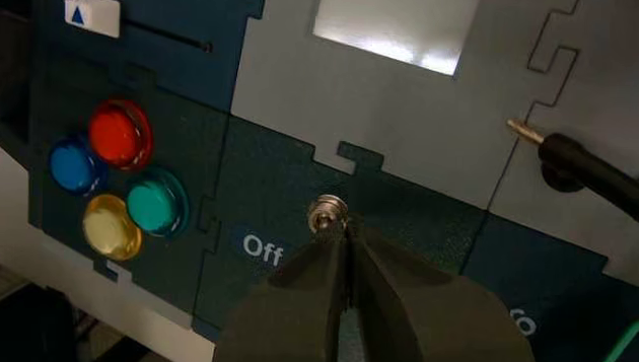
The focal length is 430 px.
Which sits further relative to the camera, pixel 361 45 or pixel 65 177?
pixel 65 177

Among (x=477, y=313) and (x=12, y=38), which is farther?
(x=12, y=38)

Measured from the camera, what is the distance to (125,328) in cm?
36.3

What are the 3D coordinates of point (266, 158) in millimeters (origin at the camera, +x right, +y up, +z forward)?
(-20, 9, 167)

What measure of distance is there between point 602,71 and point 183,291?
0.609 ft

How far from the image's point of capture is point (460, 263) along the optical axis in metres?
0.150

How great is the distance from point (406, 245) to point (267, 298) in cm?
8.1

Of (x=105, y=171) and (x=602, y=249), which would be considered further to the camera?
(x=105, y=171)

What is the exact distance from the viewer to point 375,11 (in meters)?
0.137

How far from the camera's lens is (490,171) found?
0.452ft

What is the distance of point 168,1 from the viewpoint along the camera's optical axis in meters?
0.163

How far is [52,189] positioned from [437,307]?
21.0 centimetres

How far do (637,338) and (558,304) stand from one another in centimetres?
2.2

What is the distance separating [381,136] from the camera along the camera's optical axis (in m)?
0.148

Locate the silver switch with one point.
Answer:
(326, 213)

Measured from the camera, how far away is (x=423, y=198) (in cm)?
14.8

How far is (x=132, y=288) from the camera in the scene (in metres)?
0.217

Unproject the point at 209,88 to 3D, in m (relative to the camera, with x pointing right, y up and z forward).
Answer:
(-0.043, 0.036, 0.167)
